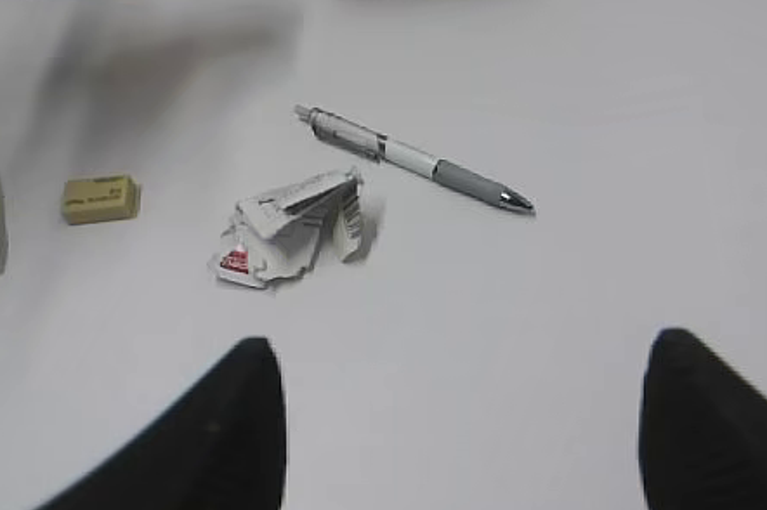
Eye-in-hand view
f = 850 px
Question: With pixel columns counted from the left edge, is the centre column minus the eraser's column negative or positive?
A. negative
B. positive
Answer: B

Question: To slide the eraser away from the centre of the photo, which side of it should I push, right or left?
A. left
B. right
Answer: B

